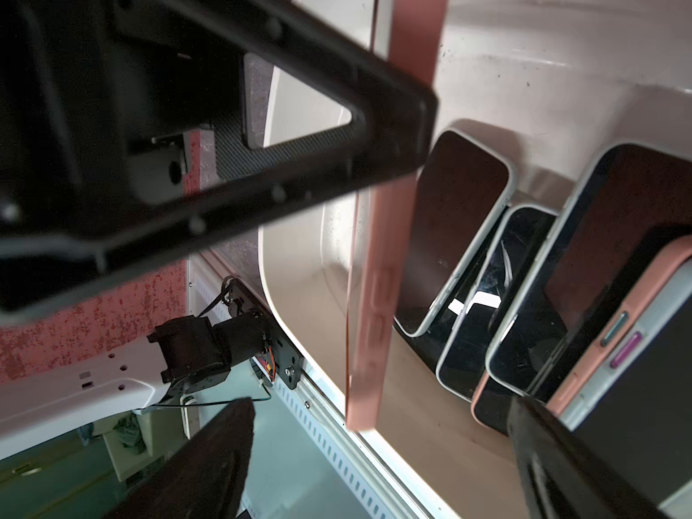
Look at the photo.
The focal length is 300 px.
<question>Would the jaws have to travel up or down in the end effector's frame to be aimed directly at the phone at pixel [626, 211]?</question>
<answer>Up</answer>
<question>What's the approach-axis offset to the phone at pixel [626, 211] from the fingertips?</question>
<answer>8.4 cm</answer>
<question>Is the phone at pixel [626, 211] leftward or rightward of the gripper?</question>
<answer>Right</answer>
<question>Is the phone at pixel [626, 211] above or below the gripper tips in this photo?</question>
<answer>Above</answer>
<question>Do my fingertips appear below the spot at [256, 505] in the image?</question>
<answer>No</answer>
